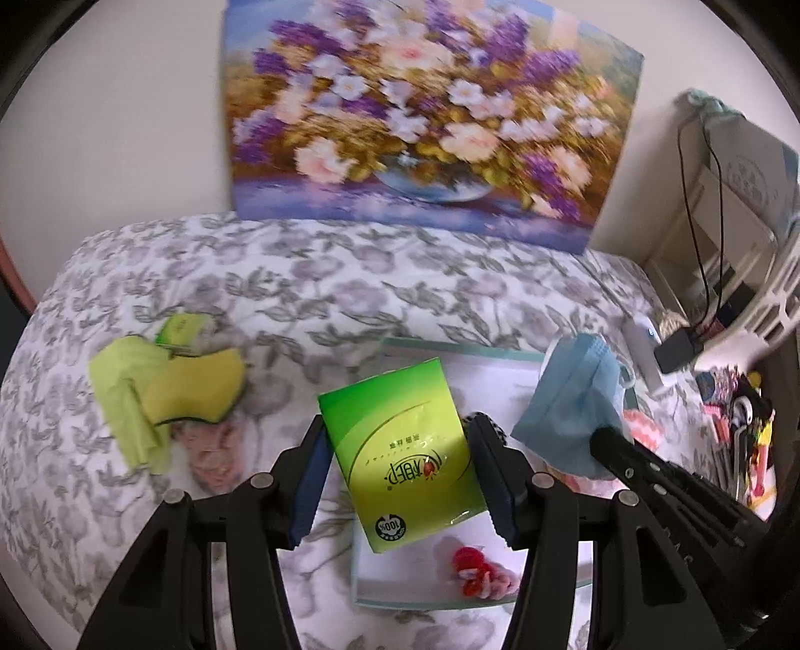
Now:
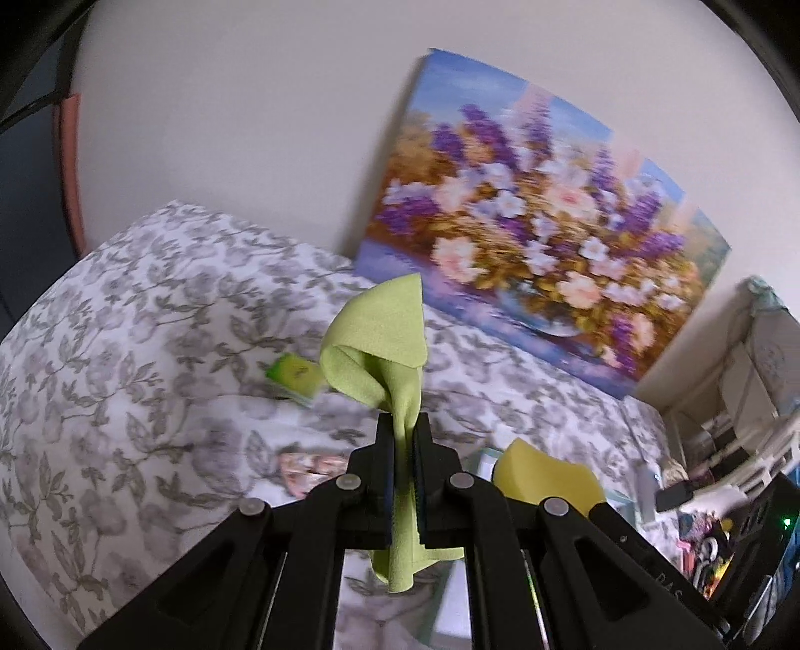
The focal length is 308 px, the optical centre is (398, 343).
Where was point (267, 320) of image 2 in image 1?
[162, 295]
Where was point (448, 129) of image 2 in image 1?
[264, 51]
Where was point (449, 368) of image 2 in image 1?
[342, 269]
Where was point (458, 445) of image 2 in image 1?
[359, 345]
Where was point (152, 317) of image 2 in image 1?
[78, 339]
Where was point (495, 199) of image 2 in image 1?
[332, 88]
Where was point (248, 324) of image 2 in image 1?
[147, 306]
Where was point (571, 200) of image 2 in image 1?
[414, 54]
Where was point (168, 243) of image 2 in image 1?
[84, 273]
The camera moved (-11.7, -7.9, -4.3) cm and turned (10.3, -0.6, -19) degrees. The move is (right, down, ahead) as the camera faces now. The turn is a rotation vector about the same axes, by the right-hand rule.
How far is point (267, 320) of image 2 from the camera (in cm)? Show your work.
Match in image 1: (162, 295)
Lens distortion: too large to triangulate
Estimated depth ≈ 39.4 cm
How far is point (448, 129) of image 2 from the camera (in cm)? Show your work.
Match in image 1: (264, 51)
Lens distortion: too large to triangulate
Estimated depth ≈ 34.8 cm
